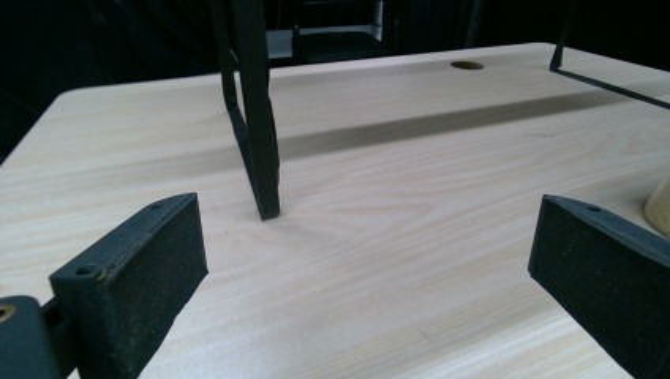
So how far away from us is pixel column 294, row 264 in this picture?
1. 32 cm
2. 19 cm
2.

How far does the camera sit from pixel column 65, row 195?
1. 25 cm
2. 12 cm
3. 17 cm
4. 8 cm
1.

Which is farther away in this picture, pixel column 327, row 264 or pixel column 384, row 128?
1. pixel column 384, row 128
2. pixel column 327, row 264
1.

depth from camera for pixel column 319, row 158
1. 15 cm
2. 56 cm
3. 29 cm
3.

